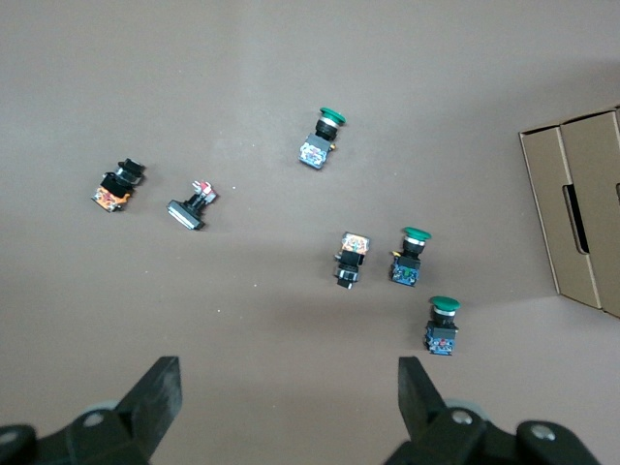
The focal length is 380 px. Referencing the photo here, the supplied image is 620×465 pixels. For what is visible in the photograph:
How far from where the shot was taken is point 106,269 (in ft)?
1.814

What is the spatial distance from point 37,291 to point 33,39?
1.186 ft

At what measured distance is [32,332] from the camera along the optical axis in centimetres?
56.6

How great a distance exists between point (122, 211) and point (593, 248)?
2.023ft

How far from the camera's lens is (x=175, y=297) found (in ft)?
1.818

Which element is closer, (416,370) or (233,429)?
(416,370)

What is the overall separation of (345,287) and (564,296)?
32.0 centimetres

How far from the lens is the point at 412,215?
1.747 feet

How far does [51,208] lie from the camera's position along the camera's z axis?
545mm

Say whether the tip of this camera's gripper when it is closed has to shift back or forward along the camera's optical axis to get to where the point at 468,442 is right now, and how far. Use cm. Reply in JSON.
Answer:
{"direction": "back", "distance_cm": 6.9}

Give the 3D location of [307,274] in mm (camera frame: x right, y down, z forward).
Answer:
(-7, 59, 545)

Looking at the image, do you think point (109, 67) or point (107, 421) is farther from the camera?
point (109, 67)

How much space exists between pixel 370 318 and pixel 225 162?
308 mm

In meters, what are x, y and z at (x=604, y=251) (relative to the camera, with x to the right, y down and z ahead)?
(0.330, 0.020, 0.418)

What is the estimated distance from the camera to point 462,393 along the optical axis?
558mm

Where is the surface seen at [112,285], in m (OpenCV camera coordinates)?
(-0.297, 0.076, 0.555)

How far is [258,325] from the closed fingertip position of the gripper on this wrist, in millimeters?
405

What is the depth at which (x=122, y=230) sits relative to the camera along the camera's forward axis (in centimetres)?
54.6

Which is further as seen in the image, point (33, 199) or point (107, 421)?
point (33, 199)

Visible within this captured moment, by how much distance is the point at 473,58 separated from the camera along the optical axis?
1.666ft

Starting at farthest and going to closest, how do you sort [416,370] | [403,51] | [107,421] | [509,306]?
[509,306] > [403,51] > [416,370] > [107,421]

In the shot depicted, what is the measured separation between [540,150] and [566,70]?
12.9cm

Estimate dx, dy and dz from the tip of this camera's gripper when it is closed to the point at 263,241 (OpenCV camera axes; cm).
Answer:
(-6.0, -4.9, 37.8)

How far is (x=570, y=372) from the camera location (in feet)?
1.806

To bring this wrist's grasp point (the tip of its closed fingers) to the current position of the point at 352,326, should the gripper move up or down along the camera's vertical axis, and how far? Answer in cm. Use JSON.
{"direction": "down", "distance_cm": 7.7}

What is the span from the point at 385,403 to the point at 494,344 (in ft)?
0.605

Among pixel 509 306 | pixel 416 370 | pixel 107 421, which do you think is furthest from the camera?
pixel 509 306
